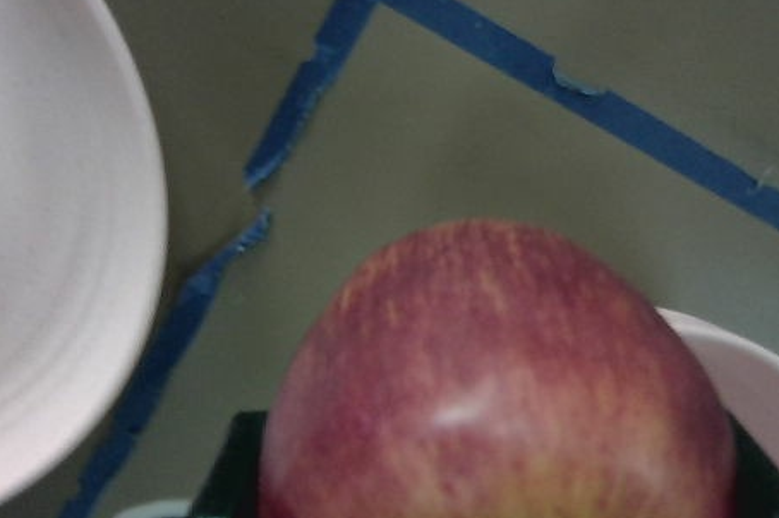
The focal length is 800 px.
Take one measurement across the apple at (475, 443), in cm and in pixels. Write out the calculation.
True size ≈ 6.9 cm
Opposite edges: (265, 443), (731, 443)
Apparent size = 731 - 265 = 466 px
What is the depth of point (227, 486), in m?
0.122
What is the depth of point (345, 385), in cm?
11.2
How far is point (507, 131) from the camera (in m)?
0.219
